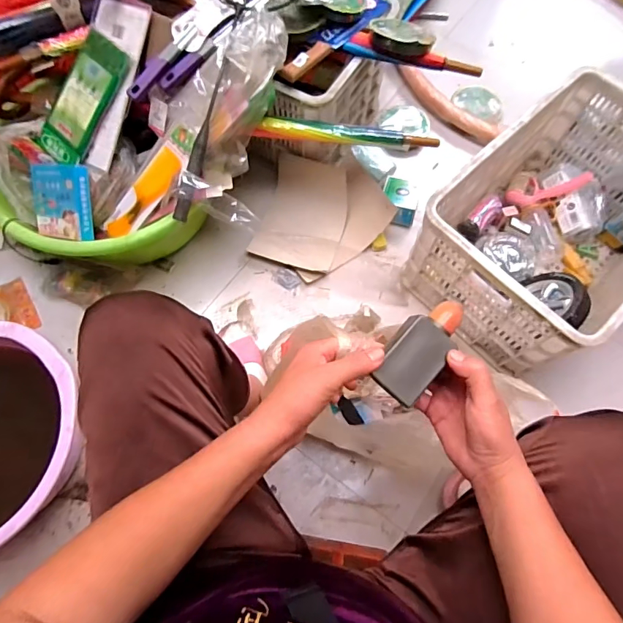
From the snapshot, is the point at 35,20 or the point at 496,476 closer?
the point at 496,476

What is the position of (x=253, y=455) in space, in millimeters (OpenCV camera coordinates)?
(-47, 116, 357)

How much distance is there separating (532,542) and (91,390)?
435 millimetres

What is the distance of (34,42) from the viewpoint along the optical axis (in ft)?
2.597

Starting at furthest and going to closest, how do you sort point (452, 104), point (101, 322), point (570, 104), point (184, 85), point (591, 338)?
point (452, 104)
point (570, 104)
point (184, 85)
point (591, 338)
point (101, 322)

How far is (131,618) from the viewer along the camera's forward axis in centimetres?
32.2

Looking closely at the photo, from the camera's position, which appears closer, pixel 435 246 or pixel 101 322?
pixel 101 322

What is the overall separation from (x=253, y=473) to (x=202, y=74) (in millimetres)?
716

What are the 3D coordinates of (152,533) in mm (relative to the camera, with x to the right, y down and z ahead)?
(-116, 162, 326)

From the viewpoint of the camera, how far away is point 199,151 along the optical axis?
77.5cm

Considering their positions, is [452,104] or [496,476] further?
[452,104]

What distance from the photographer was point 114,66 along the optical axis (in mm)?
768

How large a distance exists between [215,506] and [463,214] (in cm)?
82.7

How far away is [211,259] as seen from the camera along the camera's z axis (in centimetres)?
100.6

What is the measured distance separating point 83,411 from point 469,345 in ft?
2.463

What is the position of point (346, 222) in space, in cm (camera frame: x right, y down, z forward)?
(8.3, -21.1, 100.8)

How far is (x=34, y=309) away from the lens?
38.15 inches

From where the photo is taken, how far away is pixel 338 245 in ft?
3.350

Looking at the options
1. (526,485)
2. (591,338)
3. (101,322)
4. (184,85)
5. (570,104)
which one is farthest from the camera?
(570,104)

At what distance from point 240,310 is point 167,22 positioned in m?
0.555

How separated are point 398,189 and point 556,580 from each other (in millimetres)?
838

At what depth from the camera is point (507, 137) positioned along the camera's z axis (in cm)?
79.1

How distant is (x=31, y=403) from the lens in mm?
824
